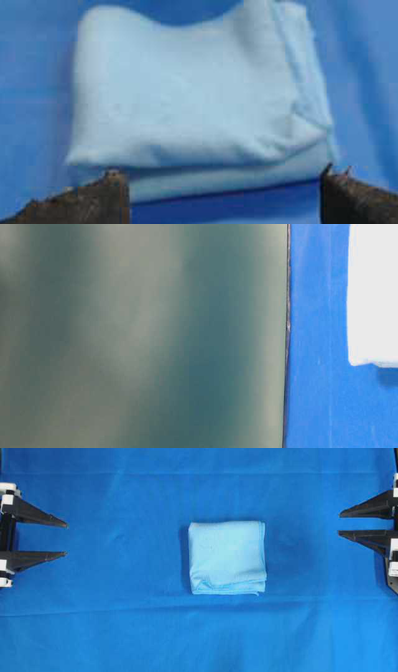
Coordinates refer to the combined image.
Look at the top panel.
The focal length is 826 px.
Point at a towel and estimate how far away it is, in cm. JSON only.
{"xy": [199, 97], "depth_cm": 45.6}
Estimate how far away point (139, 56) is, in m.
0.478
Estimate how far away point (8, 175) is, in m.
0.448
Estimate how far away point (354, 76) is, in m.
0.488
